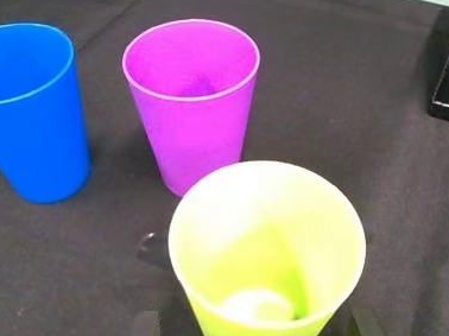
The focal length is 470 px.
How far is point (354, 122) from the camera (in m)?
0.307
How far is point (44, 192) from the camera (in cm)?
25.4
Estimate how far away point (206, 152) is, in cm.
22.8
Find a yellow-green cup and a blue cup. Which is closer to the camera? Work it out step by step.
Yellow-green cup: at (269, 238), depth ≈ 19.6 cm
Blue cup: at (7, 77), depth ≈ 24.9 cm
Comparison: 19.6 < 24.9
Answer: yellow-green cup
